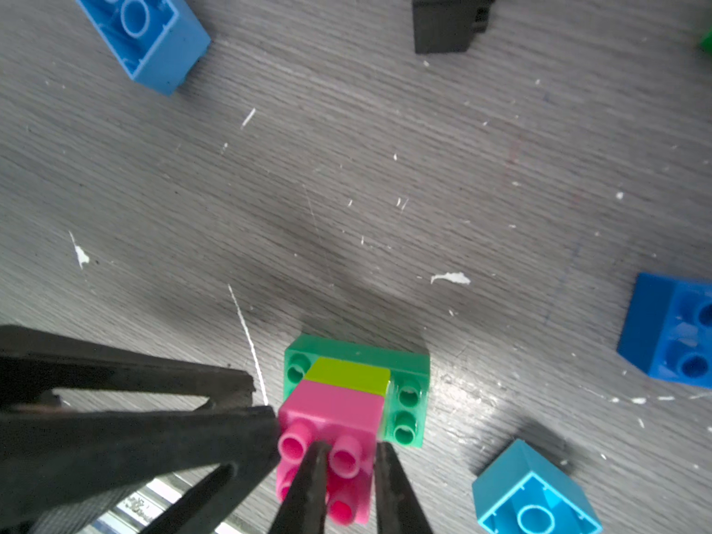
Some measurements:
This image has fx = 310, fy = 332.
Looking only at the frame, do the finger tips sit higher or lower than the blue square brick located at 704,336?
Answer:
lower
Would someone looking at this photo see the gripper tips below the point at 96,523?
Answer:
no
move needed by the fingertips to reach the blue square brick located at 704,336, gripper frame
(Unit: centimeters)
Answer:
right 11 cm, up 3 cm, forward 2 cm
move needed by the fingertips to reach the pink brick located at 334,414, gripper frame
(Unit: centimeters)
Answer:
left 1 cm, up 1 cm, forward 1 cm
